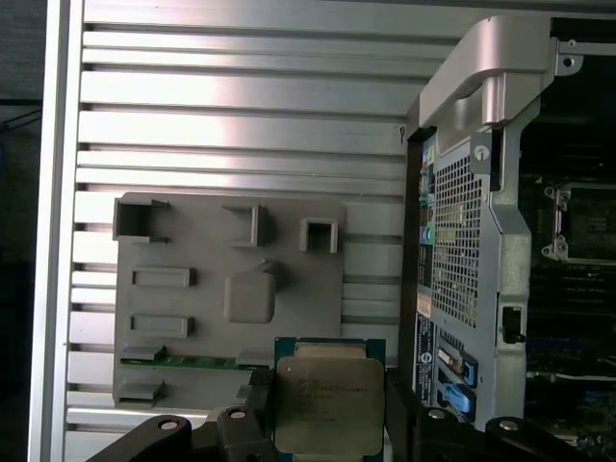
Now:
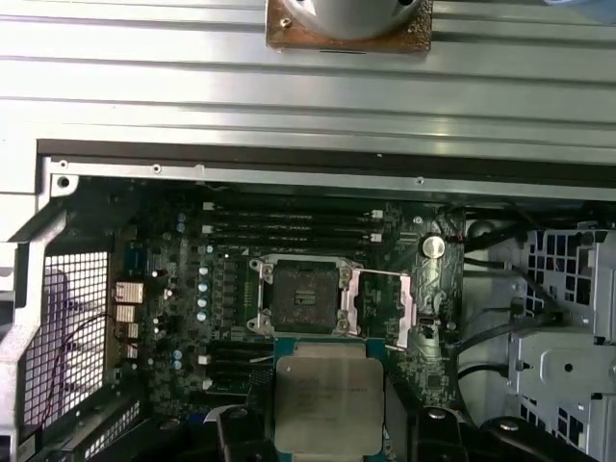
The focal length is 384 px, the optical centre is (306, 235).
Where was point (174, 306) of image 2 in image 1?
hidden
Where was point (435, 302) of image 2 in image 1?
out of view
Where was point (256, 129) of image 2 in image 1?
hidden
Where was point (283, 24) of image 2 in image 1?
out of view
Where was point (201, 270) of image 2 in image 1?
hidden
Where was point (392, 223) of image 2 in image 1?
out of view
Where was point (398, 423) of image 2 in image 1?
on the gripper
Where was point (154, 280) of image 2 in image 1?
hidden
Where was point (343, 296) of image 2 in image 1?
out of view
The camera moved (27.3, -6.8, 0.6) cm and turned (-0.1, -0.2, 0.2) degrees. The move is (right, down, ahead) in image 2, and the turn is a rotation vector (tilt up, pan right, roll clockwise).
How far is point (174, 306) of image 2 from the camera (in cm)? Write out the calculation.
Match in image 1: hidden, so can't triangulate
Depth ≈ 34.7 cm
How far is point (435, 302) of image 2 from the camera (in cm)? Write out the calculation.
Match in image 1: out of view, so can't triangulate
Depth ≈ 34.6 cm
